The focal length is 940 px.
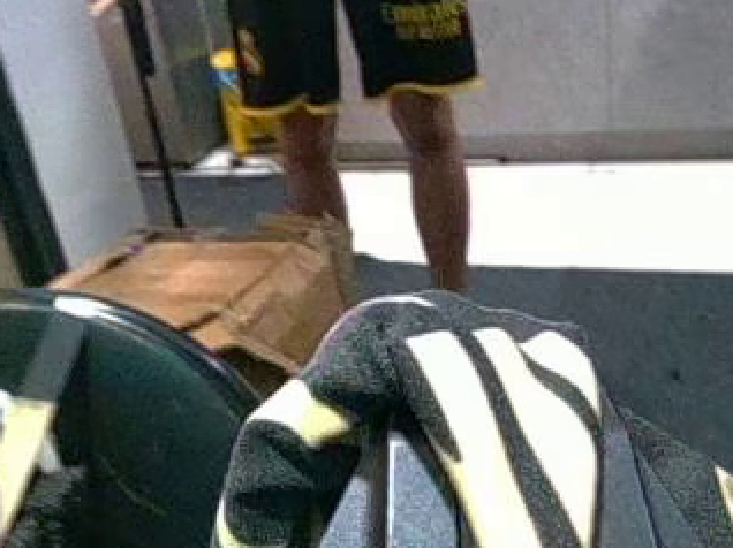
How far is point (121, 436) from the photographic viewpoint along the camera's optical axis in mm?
398

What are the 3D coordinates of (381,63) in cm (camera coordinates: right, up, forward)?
(2.0, 28.9, 128.9)

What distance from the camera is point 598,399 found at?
0.302ft

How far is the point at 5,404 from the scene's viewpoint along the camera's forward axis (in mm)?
385

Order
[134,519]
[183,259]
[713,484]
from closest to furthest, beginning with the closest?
[713,484] → [134,519] → [183,259]

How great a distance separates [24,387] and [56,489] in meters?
0.045

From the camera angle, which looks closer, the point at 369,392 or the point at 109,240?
the point at 369,392

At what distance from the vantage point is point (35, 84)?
1.174 metres

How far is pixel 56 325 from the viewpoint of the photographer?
0.408 m

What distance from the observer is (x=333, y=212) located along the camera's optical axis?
1.466m

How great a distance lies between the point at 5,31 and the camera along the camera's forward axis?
1.127 metres

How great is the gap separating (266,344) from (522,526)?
0.945m

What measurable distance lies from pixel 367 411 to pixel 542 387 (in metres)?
0.017

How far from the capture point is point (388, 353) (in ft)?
0.307

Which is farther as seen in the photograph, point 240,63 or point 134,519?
point 240,63

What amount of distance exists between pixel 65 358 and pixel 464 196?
1086 millimetres

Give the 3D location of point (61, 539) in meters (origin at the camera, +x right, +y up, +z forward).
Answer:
(-0.118, -0.103, 0.365)

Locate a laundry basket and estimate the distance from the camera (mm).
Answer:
(134, 385), 403 mm
